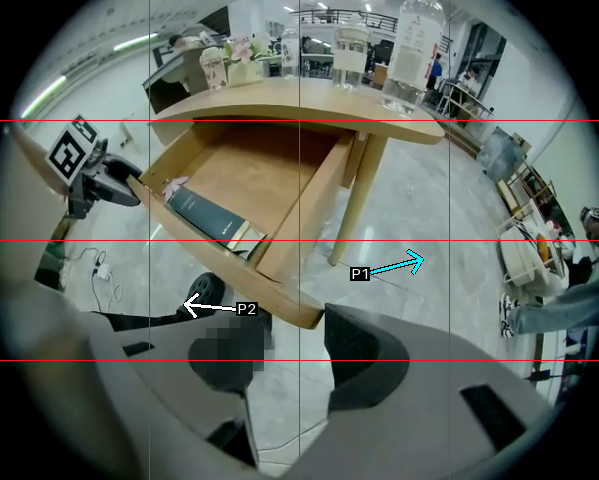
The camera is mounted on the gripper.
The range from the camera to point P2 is 35.7 centimetres.
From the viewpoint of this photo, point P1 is 50.2 centimetres away.
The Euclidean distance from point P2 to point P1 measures 91.4 centimetres.
